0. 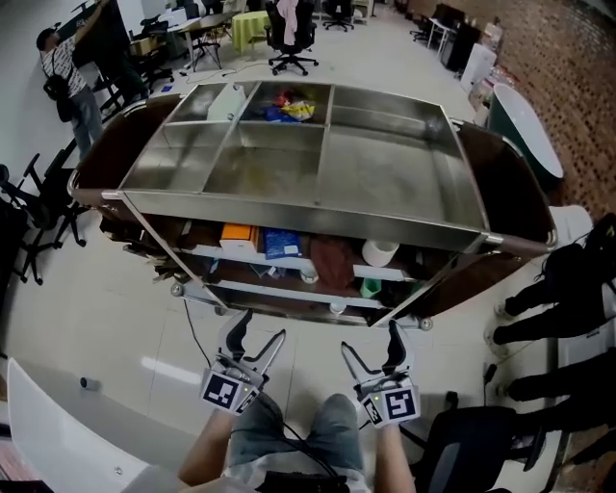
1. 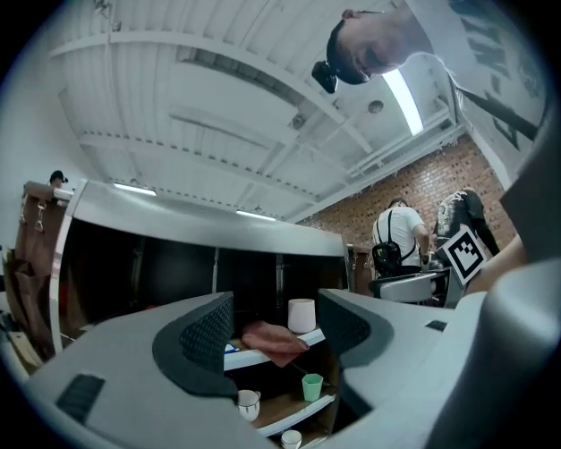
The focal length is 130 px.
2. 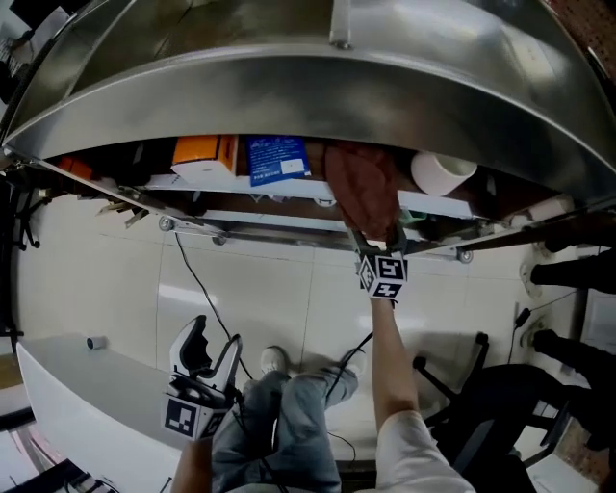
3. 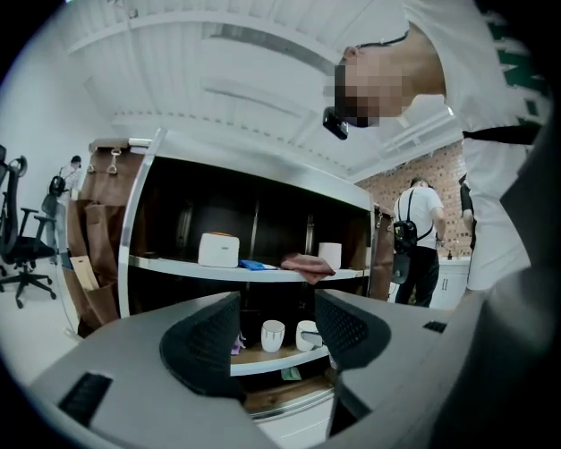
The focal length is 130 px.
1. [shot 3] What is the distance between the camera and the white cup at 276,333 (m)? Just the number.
0.36
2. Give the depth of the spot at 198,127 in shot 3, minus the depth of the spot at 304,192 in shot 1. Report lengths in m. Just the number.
-1.57
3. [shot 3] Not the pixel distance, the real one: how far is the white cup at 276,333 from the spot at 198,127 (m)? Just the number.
3.08
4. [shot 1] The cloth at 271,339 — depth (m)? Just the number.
0.25
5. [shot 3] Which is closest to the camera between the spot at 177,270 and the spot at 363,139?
spot at 177,270
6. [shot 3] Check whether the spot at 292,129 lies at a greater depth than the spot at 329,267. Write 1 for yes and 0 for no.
1
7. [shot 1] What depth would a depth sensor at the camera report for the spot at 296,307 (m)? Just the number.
0.36
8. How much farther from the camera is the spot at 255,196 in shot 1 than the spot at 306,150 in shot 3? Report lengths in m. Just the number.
0.84
